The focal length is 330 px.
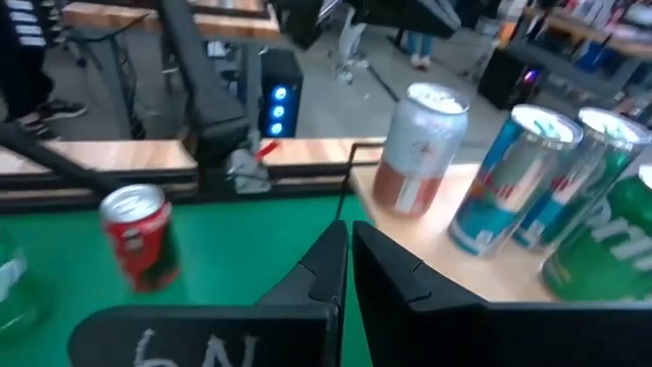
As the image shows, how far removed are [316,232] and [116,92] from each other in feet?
4.283

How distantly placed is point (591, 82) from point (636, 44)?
0.360 meters

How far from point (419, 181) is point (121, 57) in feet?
4.786

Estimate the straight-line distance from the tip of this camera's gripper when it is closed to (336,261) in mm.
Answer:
35

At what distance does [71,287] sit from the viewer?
0.387 m

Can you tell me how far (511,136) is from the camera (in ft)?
0.829

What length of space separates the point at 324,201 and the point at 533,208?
1.067 ft

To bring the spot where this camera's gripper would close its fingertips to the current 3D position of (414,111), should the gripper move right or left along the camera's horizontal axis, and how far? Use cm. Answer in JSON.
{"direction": "right", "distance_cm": 6.8}

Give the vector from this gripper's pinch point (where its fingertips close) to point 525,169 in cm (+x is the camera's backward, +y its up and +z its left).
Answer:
(-14.4, 2.6, -14.5)

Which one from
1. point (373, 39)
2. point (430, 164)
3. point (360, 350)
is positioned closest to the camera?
point (430, 164)

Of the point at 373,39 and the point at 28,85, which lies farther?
the point at 373,39

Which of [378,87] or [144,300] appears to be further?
[378,87]

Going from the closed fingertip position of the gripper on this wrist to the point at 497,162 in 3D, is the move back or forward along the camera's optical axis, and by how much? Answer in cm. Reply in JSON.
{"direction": "forward", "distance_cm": 15.8}

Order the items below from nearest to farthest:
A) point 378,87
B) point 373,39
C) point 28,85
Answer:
point 28,85
point 378,87
point 373,39

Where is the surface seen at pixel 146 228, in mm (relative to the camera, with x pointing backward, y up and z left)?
(-332, -49, 179)

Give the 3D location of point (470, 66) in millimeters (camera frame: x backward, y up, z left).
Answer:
(-3936, 1352, -1750)

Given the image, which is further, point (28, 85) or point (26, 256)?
point (28, 85)

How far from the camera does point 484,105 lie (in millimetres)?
3118

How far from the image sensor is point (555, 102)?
3.017m

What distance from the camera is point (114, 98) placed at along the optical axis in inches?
54.64

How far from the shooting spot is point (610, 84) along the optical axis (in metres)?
2.495

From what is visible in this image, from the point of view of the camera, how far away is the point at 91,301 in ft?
1.237

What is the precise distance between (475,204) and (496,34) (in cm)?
559.8

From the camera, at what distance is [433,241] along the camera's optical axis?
1.065ft

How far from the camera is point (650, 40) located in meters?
2.424

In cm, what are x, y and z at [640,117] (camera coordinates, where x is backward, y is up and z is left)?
(-273.3, 51.6, -264.2)

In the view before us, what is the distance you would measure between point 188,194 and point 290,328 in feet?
1.733
